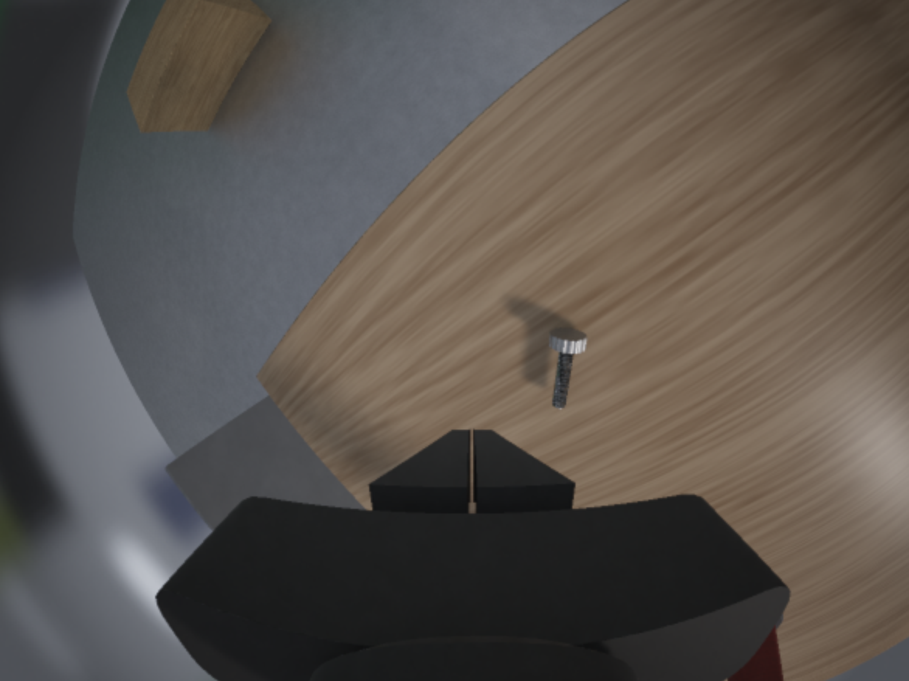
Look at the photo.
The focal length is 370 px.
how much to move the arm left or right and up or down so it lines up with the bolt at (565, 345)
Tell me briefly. The move is 5.6 centimetres to the right and 2.2 centimetres up.
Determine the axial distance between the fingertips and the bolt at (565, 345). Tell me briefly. 9.1 centimetres more.
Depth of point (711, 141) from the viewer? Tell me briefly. Close to 16.4 centimetres.
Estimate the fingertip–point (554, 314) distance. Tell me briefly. Roughly 13.1 centimetres.
